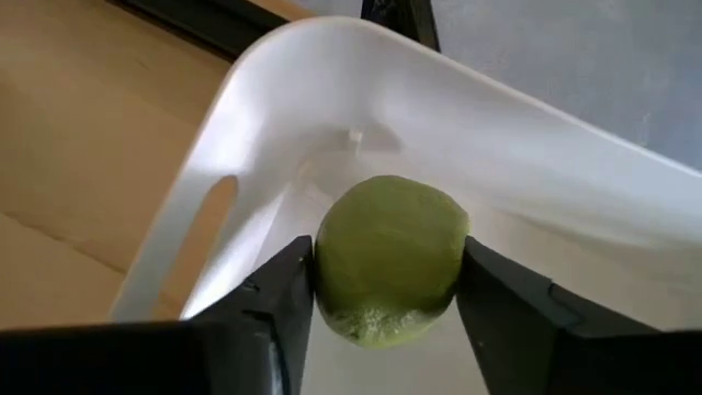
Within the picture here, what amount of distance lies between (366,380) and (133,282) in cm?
10.2

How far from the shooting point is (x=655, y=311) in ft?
0.452

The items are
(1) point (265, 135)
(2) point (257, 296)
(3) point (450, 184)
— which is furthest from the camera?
(3) point (450, 184)

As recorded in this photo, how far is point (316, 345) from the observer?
0.459 feet

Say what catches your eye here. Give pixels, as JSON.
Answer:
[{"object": "white basket", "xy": [330, 100]}]

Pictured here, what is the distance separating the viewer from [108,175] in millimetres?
150

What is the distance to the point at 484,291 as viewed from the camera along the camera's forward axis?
3.34 inches

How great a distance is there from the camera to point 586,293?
0.469ft

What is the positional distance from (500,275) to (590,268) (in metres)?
0.090

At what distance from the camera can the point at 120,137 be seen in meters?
0.152

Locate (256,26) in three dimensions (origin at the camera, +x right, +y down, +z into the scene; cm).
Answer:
(-3.8, -6.9, 14.4)

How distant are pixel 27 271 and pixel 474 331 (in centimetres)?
17.3

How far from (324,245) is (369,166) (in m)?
0.063

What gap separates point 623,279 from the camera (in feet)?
0.460

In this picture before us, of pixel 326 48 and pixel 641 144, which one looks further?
pixel 641 144

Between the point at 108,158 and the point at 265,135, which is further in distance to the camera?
the point at 108,158

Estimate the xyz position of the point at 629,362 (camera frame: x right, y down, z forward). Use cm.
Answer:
(3.8, 2.2, 4.7)

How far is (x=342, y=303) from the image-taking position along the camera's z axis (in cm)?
9.0
